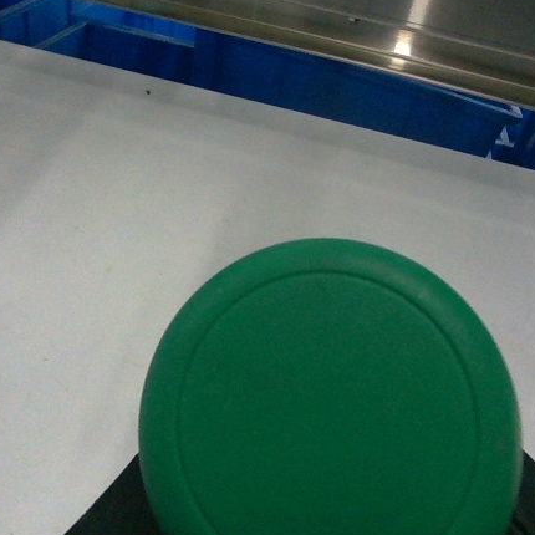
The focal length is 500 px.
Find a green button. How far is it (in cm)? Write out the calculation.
Pixel: (332, 395)
Edge pixels: (143, 390), (514, 390)
Size in the image = 514 - 143 = 371 px
Actual size ~ 4.9 cm
Depth = focal length * actual size / size in the image = 500 * 4.9 / 371 = 6.6 cm
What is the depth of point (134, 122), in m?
0.42
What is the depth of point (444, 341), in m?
0.06
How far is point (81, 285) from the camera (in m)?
0.32
